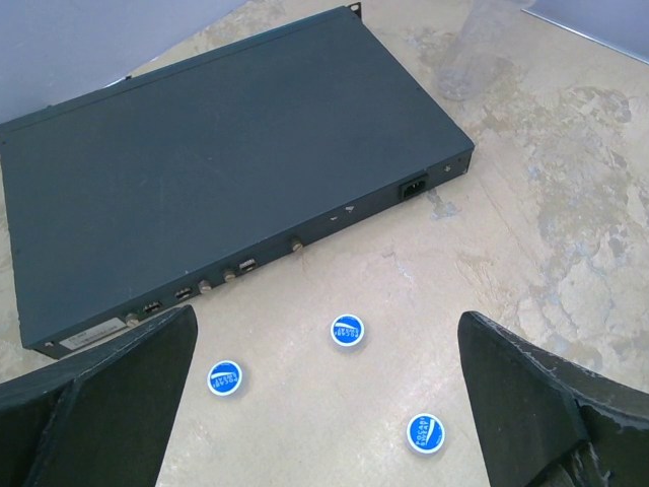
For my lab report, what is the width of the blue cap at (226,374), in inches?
about 1.1in
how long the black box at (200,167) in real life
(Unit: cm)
about 43.8cm
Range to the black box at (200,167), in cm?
about 44.1cm
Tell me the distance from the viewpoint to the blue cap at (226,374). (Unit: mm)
about 362mm
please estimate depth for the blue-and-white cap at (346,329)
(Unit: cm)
about 37.8cm
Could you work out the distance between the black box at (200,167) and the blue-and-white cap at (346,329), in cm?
about 22.0cm
